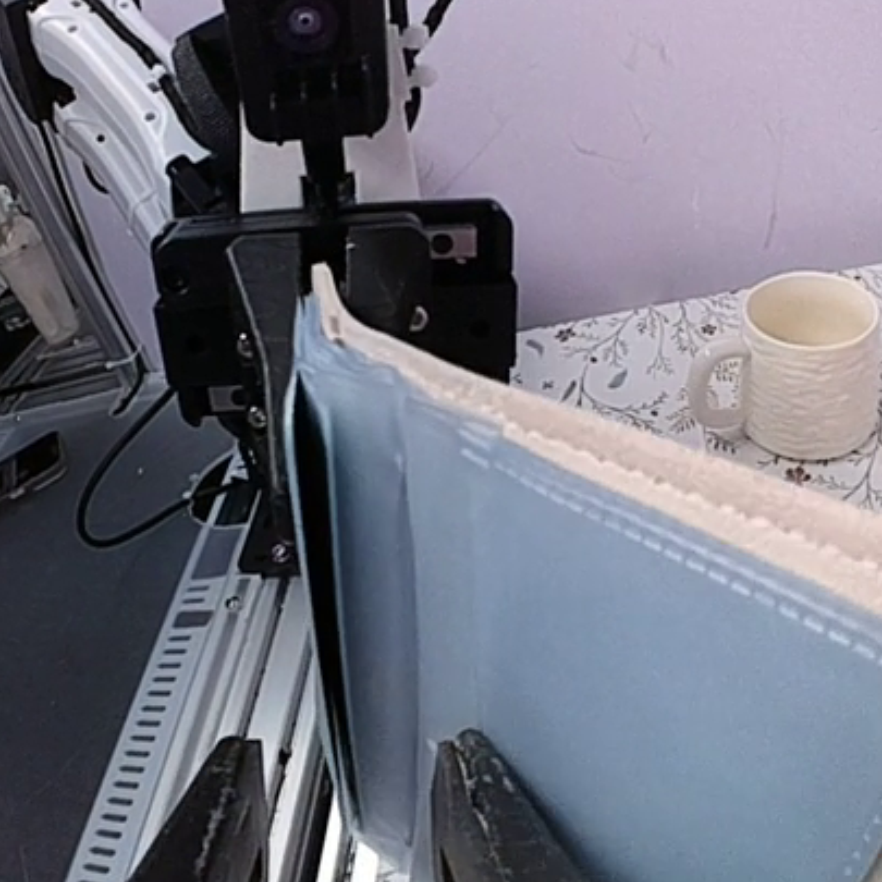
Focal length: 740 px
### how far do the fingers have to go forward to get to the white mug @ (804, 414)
278 mm

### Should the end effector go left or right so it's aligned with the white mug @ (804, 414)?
right

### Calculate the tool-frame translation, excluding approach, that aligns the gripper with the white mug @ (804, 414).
278 mm right / 94 mm down

